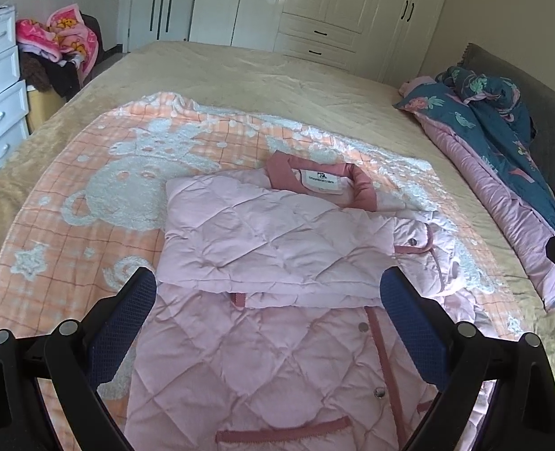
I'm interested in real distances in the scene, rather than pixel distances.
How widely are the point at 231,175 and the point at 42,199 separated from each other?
0.358 metres

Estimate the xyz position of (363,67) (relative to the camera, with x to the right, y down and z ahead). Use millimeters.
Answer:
(878, -1546, 2331)

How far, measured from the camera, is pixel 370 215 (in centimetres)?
43.4

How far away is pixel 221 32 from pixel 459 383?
8.741 feet

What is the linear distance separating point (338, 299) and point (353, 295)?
0.074 feet

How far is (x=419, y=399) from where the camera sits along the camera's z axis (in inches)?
10.92

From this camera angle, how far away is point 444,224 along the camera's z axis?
511mm

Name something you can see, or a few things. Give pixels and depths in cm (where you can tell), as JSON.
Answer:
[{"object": "quilt", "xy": [504, 151]}, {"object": "blanket", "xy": [119, 188], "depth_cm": 42.5}, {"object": "pink quilted jacket", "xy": [266, 250], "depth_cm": 34.1}, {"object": "bed", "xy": [266, 75], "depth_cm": 106.4}]

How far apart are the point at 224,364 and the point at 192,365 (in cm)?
3.4

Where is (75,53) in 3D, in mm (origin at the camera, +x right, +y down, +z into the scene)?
(-1321, -1086, 1174)

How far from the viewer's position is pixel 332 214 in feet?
1.359

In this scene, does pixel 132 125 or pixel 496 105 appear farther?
pixel 496 105

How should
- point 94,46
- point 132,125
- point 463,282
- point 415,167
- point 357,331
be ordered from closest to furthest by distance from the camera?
point 357,331 < point 463,282 < point 132,125 < point 415,167 < point 94,46

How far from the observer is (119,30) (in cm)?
216.7

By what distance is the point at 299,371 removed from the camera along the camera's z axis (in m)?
0.285

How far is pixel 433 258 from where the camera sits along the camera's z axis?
0.401 m

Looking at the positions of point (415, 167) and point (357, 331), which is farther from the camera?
point (415, 167)

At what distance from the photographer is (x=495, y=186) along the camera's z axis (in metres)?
0.734
